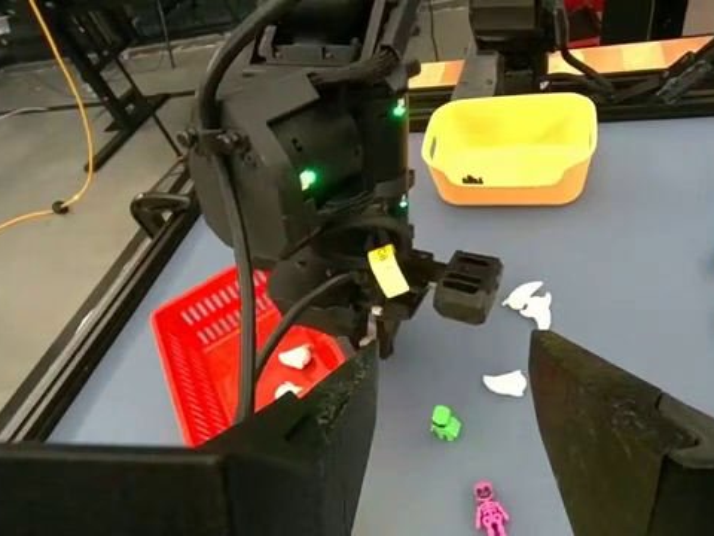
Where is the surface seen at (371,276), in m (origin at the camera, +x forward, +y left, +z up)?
(0.271, -0.009, -0.005)

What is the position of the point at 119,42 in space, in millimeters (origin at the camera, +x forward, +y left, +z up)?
(3619, 1691, 1618)

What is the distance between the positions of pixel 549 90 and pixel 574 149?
0.110 metres

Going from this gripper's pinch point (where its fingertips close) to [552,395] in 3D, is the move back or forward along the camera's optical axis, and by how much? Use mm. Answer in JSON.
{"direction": "back", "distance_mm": 21}

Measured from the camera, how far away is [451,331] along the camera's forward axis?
0.381 meters

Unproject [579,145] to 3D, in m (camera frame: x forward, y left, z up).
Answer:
(0.451, -0.217, 0.120)

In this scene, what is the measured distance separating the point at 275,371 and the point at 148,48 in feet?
13.111

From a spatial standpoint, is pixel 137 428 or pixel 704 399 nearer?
pixel 704 399

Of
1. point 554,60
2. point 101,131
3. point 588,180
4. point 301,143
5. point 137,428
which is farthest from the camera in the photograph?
point 101,131

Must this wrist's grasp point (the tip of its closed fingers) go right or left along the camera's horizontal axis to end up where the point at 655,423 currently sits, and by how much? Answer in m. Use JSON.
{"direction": "right", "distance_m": 0.020}

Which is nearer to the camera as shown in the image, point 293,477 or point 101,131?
point 293,477

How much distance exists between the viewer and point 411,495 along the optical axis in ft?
1.009

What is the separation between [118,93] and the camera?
119.33 inches

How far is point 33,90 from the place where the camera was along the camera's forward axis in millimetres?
3793

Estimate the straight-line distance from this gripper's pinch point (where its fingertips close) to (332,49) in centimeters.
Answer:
17.7

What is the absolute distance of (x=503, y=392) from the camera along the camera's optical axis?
1.078 ft

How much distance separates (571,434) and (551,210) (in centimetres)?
39.4

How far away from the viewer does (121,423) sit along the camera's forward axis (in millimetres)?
413

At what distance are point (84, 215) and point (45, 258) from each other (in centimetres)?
27.3

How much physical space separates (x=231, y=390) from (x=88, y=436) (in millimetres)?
126

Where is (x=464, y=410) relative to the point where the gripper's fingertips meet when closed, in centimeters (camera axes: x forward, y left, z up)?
(22.6, -5.6, -8.0)

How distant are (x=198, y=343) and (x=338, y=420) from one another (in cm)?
38.8

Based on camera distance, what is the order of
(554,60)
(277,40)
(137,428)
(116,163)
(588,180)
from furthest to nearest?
(116,163)
(554,60)
(588,180)
(137,428)
(277,40)

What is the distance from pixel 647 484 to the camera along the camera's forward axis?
0.189 feet

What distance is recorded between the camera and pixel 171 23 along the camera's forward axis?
11.552 feet

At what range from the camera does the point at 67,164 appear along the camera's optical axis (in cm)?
281.2

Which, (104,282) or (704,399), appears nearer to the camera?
(704,399)
